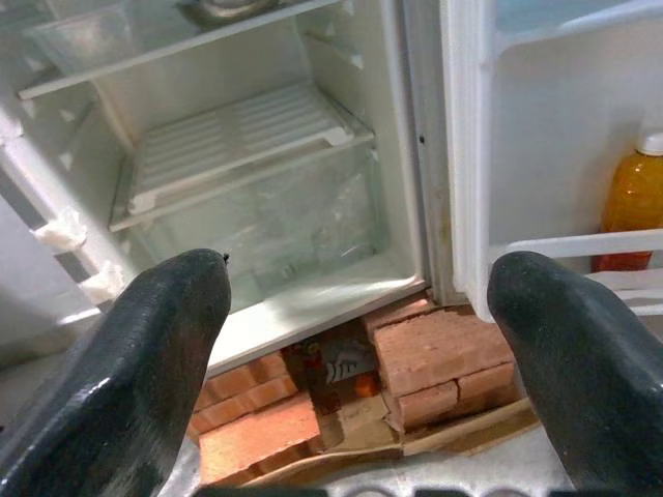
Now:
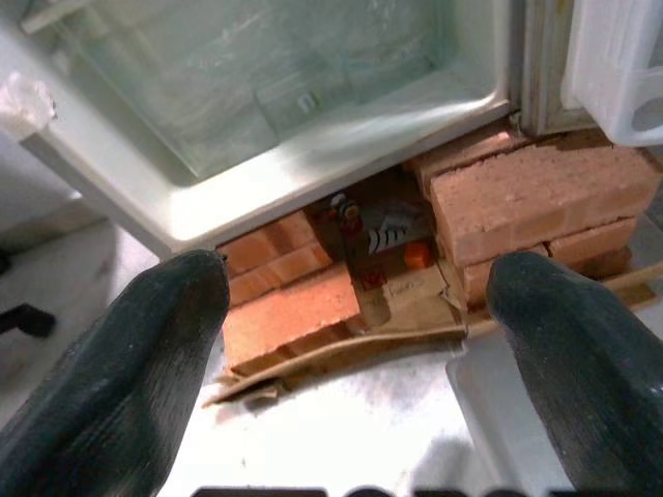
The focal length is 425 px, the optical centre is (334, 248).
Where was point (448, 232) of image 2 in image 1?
[386, 371]
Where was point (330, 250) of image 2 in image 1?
[297, 380]
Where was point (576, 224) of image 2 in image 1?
[473, 366]
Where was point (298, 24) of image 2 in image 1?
[286, 227]
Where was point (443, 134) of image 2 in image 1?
[382, 300]
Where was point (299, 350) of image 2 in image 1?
[268, 468]
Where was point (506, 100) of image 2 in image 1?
[423, 280]
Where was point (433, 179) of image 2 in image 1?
[376, 331]
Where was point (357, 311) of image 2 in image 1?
[317, 432]
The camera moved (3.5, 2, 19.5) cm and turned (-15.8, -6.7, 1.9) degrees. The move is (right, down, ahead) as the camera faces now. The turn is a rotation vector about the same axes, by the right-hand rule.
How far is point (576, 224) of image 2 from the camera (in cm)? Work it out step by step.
In image 1: (473, 366)
Lens distortion: small
Without the rotation = (473, 366) rotated by (15.8, 6.7, -1.9) degrees = (526, 243)
Disparity in x = 526 - 576 = -50 px
Pixels from centre = 526 - 334 = 192 px
Depth = (focal length · move right - pixels from centre · move ahead) / disparity = (425 · 3.5 - 192 · 19.5) / (-50) = (1487.5 - 3744) / (-50) = -2256.5 / (-50) = 45.1 cm
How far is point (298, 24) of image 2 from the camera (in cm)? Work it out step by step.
In image 1: (286, 227)
Lens distortion: small
Without the rotation = (286, 227) rotated by (15.8, 6.7, -1.9) degrees = (332, 106)
Disparity in y = 106 - 24 = 82 px
Pixels from centre = 106 - 248 = -142 px
Depth = (focal length · move down - pixels from centre · move ahead) / disparity = (425 · 2 - (-142) · 19.5) / 82 = (850 - (-2769)) / 82 = 3619 / 82 = 44.1 cm
